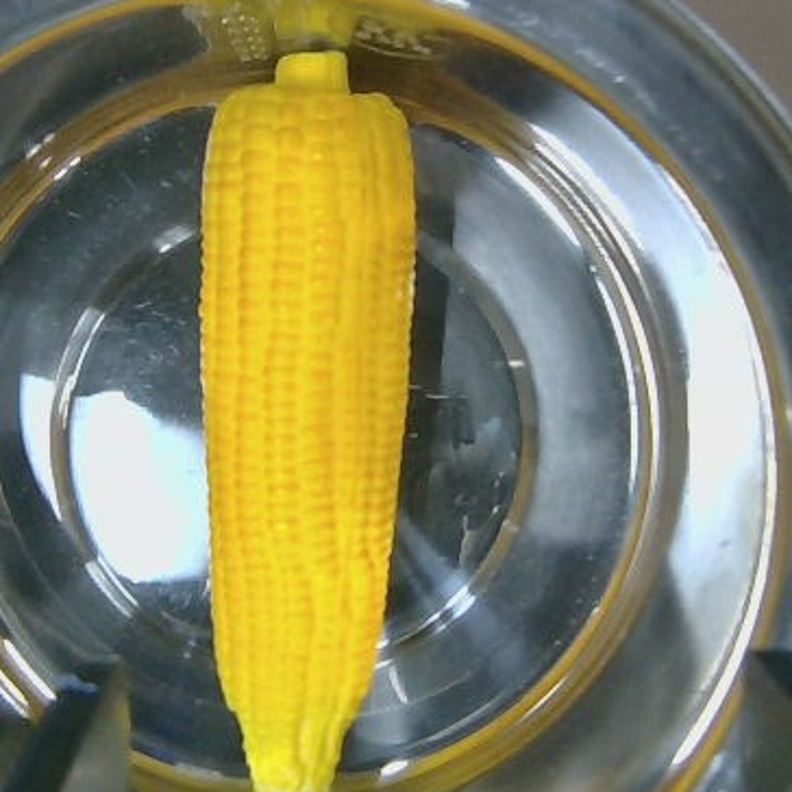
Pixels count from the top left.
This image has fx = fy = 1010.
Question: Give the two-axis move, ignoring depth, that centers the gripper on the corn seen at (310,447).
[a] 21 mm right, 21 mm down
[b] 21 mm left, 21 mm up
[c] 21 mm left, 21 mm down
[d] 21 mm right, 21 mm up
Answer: [b]

